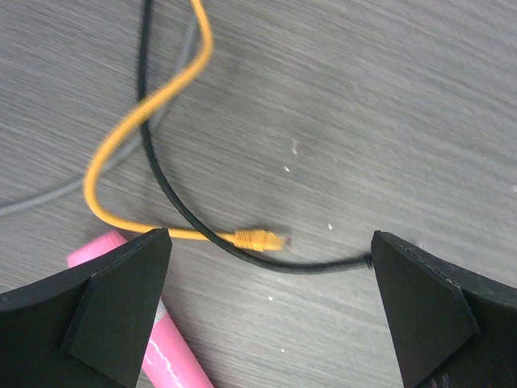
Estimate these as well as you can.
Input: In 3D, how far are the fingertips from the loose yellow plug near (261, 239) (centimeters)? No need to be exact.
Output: 11 cm
